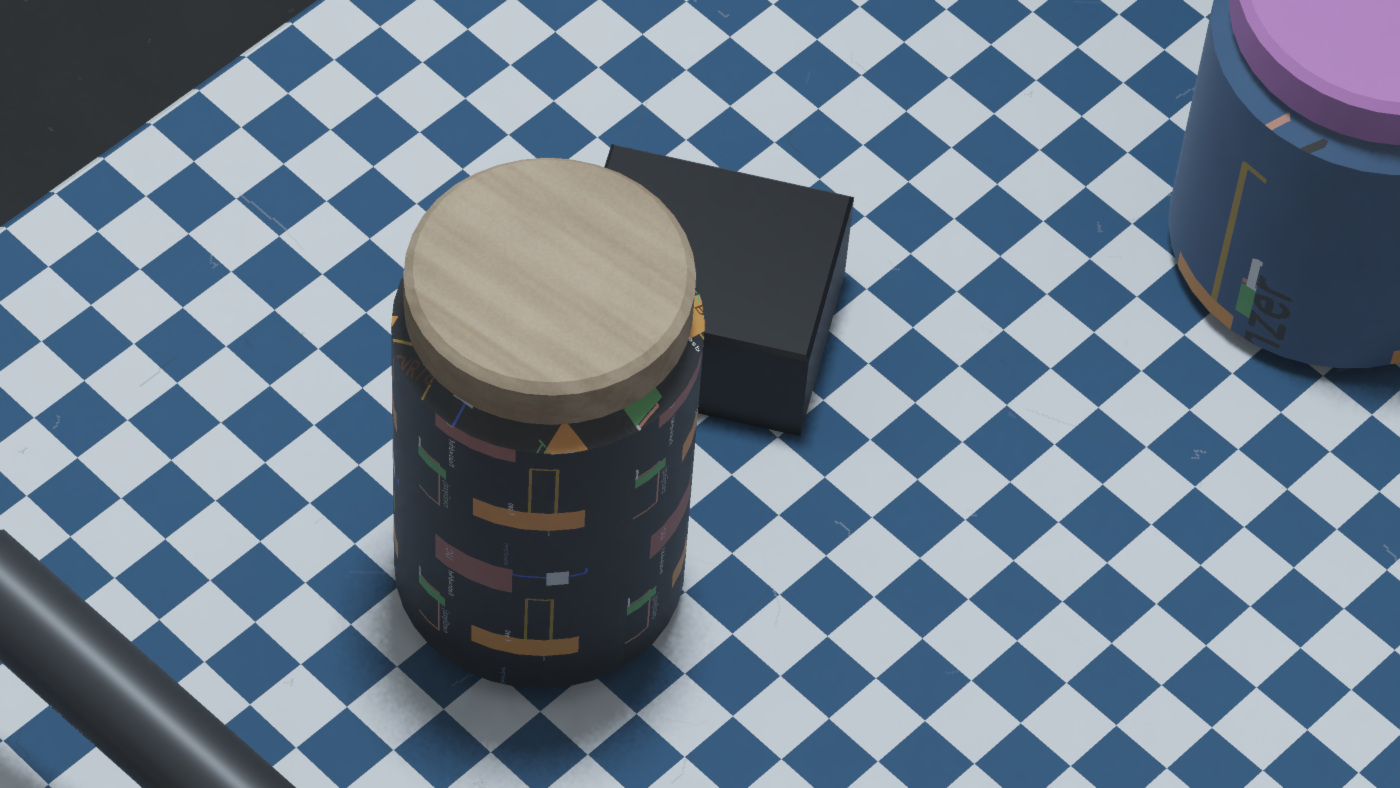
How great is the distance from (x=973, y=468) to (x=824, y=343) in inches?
1.90

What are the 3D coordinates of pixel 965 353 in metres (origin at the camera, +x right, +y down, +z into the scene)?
(0.065, -0.010, 1.156)

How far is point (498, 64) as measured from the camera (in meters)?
1.199

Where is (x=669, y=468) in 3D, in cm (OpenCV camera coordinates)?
(-0.7, 1.6, 104.0)

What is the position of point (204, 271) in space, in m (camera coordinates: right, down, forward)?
(-0.121, -0.030, 1.159)

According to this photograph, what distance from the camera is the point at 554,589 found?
105.5 centimetres

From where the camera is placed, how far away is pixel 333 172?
1.178 m

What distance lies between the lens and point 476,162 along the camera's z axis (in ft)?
3.877

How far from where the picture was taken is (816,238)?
113.2 centimetres

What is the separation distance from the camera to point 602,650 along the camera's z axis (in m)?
1.083

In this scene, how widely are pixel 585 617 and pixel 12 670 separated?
0.130 m

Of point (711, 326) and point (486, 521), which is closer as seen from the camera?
point (486, 521)

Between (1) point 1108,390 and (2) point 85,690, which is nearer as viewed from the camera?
(2) point 85,690

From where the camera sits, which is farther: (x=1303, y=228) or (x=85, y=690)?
(x=1303, y=228)

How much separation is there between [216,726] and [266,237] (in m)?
0.185

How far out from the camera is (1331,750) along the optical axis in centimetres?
109.7

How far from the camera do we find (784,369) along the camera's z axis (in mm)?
1118

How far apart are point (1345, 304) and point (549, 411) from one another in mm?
227

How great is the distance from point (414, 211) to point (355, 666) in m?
0.132

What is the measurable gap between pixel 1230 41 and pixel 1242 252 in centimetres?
5.7

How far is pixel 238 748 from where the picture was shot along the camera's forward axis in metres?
1.015
